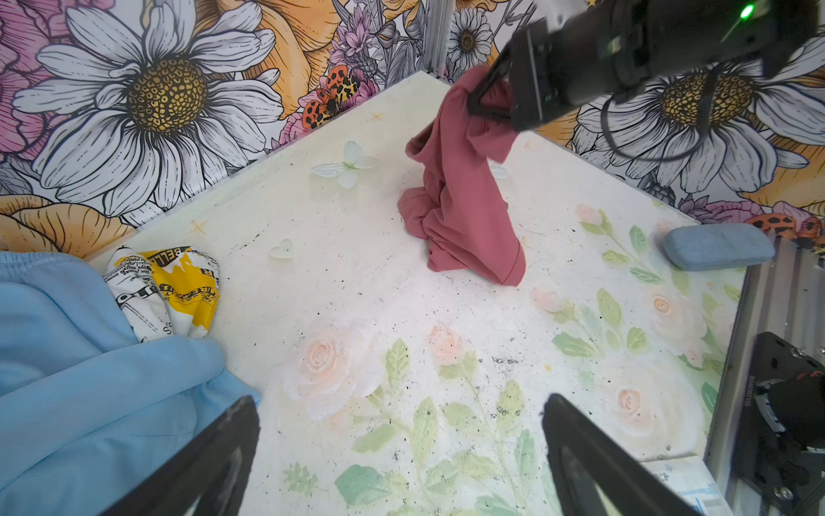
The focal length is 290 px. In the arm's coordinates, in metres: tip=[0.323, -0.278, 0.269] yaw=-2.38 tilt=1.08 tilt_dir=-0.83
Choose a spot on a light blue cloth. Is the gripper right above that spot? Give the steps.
Light blue cloth: pixel (107, 402)
Spot straight below the gripper: (392, 451)
Gap right in the picture ≈ -0.223 m
Gap up in the picture ≈ 0.027 m
Picture right, in the arm's axes = (cos(yaw), sin(yaw)) = (cos(-2.38), sin(-2.38)) = (-0.724, -0.690)
Picture up, in the arm's axes = (-sin(yaw), cos(yaw)) = (0.690, -0.724)
Move = gap right × picture right + gap up × picture up = -0.223 × (-0.724, -0.690) + 0.027 × (0.690, -0.724) = (0.180, 0.134) m
New position = tip + move = (0.323, -0.278) + (0.180, 0.134) = (0.503, -0.144) m
Length of the move = √(0.180² + 0.134²) = 0.224 m
Lined up (within 0.02 m)? 0.224 ≥ 0.02, so no
